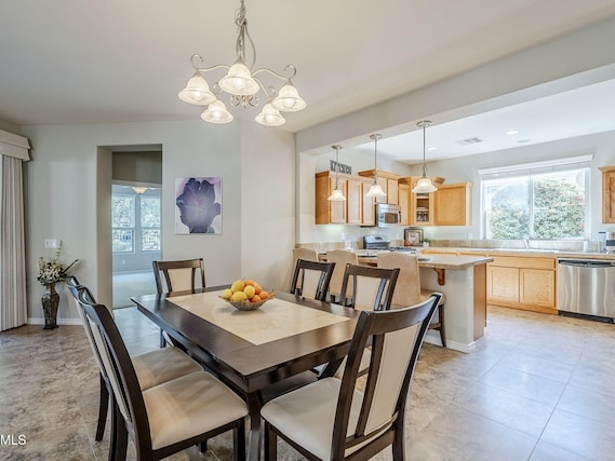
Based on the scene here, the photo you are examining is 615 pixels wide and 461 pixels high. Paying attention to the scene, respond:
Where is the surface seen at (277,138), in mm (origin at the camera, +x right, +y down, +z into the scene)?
(-438, -1303, 4454)

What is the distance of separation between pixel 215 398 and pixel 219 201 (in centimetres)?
291

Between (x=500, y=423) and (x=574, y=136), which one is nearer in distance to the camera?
(x=500, y=423)

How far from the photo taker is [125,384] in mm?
1156

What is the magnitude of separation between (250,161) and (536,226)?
509 centimetres

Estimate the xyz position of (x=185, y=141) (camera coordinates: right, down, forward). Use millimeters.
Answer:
(-1605, -1160, 4057)

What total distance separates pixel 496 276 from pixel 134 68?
5.70m

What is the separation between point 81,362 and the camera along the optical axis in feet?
9.59

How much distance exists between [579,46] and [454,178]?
4.38m

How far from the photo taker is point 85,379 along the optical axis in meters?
2.59

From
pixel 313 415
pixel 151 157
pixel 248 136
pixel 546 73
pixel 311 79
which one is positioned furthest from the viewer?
pixel 151 157

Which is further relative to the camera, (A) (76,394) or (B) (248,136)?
(B) (248,136)

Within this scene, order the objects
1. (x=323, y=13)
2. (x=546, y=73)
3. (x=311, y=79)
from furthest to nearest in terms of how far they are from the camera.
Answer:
(x=311, y=79), (x=546, y=73), (x=323, y=13)

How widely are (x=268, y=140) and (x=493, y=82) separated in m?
2.65

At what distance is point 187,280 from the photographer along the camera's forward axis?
286cm

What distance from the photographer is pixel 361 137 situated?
12.9 ft

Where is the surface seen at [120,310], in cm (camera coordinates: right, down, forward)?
(-294, 125, 481)

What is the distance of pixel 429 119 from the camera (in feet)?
10.6

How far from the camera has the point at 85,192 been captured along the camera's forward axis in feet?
13.4

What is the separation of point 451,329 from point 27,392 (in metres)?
3.86

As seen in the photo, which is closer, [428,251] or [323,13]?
[323,13]

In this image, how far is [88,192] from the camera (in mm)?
4076

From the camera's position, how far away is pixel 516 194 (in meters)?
5.95
